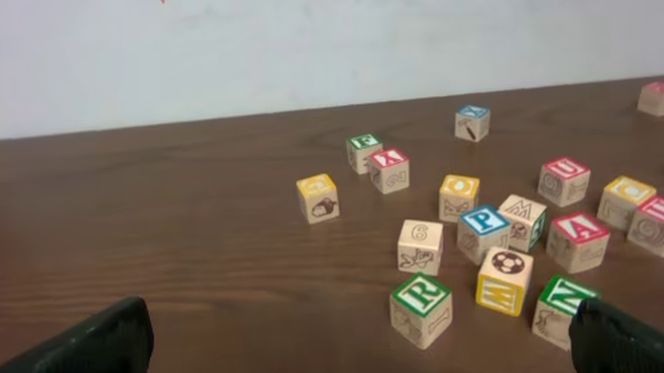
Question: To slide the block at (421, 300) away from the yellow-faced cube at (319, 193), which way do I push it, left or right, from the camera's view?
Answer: Right

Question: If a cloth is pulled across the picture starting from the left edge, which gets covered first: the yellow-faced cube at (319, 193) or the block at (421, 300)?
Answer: The yellow-faced cube

